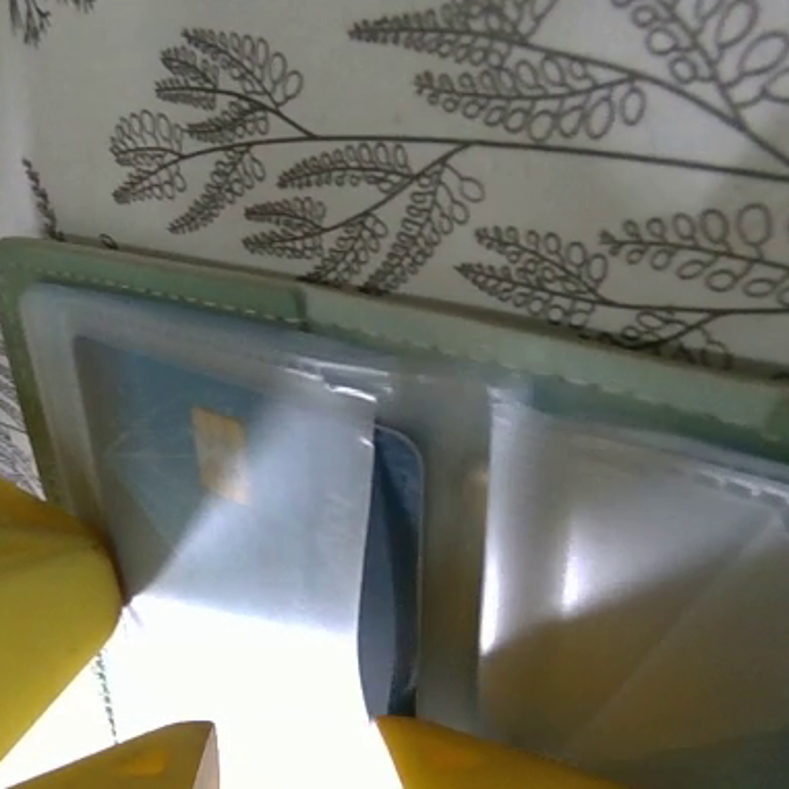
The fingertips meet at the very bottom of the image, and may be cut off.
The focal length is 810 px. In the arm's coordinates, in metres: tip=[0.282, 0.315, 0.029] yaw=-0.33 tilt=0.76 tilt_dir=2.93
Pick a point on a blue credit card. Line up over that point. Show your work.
Blue credit card: pixel (170, 427)
Where the gripper would land: (347, 710)
Offset right in the image ~ -0.027 m
Offset up in the image ~ 0.031 m
Image right, in the arm's axes = (cos(yaw), sin(yaw)) = (cos(-0.33), sin(-0.33)) = (0.946, -0.324)
Image up, in the arm's axes = (-sin(yaw), cos(yaw)) = (0.324, 0.946)
Move = offset right * image right + offset up * image up = -0.027 * (0.946, -0.324) + 0.031 * (0.324, 0.946) = (-0.015, 0.038) m
New position = tip + move = (0.282, 0.315) + (-0.015, 0.038) = (0.267, 0.353) m
Length of the move = sqrt((-0.015)**2 + 0.038**2) = 0.041 m
Lined up before moving (within 0.02 m)? 0.041 >= 0.02, so no
